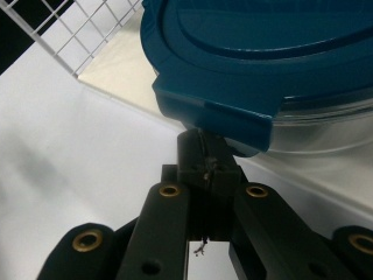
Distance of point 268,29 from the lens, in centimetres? 9.3 cm
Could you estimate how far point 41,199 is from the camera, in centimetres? 21.0 cm
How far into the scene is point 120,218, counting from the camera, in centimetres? 17.2 cm
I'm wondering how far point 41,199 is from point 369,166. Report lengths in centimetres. 23.1 cm
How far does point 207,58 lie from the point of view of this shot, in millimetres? 105 mm
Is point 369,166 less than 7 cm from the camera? no
